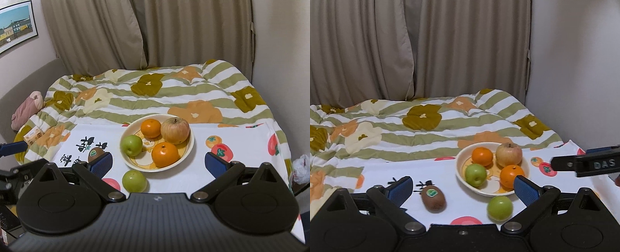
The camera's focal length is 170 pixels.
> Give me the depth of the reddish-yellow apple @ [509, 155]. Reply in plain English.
The camera sees the reddish-yellow apple @ [509, 155] at a depth of 41.1 cm.
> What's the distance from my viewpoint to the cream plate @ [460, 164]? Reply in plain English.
Along the camera's viewing axis, the cream plate @ [460, 164] is 44.1 cm out.
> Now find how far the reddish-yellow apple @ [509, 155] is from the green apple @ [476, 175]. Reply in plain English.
The segment joining the green apple @ [476, 175] and the reddish-yellow apple @ [509, 155] has a length of 10.5 cm.
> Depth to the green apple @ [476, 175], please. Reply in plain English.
The green apple @ [476, 175] sits 36.7 cm from the camera.
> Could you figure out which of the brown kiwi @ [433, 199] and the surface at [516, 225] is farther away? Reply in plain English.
Seen from the camera, of the brown kiwi @ [433, 199] and the surface at [516, 225] the further one is the brown kiwi @ [433, 199].
